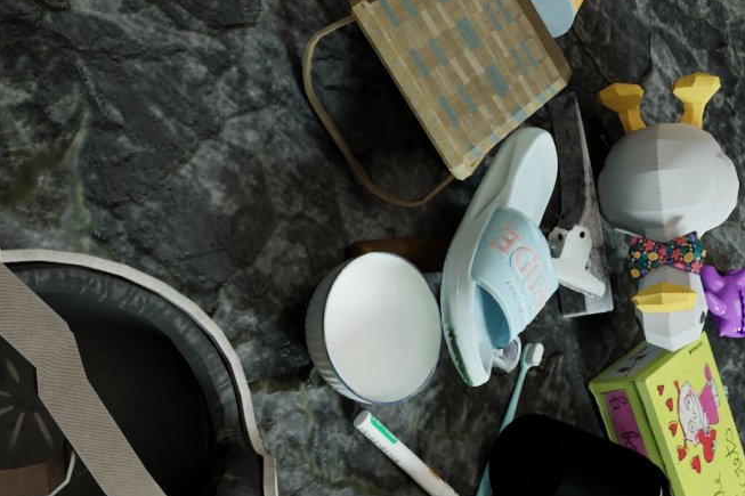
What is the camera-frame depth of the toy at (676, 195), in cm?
104.4
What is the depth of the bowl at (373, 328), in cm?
81.9
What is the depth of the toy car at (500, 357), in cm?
93.8
